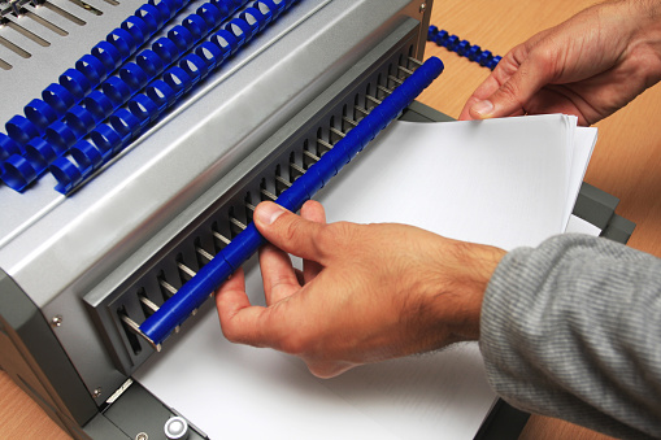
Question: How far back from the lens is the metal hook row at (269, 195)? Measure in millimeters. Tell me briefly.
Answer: In camera coordinates, the metal hook row at (269, 195) has a depth of 531 mm.

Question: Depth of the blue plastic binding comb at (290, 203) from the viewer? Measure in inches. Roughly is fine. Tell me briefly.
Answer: In camera coordinates, the blue plastic binding comb at (290, 203) has a depth of 21 in.

